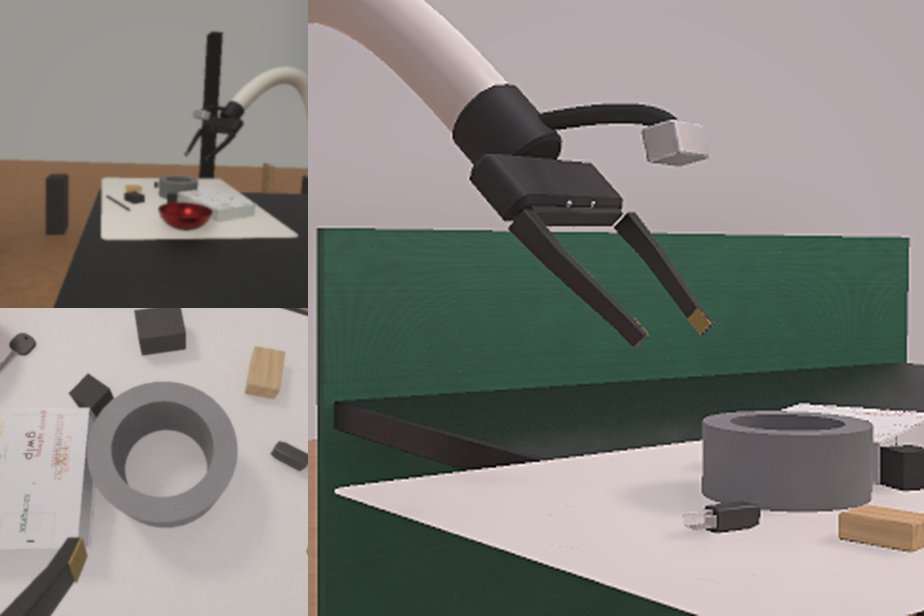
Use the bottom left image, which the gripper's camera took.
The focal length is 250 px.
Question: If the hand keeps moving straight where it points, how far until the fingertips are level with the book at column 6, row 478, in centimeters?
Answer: ~9.4 cm

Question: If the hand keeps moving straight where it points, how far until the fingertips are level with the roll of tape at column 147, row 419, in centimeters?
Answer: ~13.1 cm

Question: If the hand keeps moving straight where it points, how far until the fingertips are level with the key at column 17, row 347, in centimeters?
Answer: ~21.8 cm

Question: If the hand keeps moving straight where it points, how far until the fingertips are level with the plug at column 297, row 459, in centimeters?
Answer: ~11.3 cm

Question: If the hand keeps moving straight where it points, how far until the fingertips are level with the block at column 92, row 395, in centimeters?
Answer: ~14.9 cm

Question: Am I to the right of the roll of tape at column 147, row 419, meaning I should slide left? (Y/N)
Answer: Y

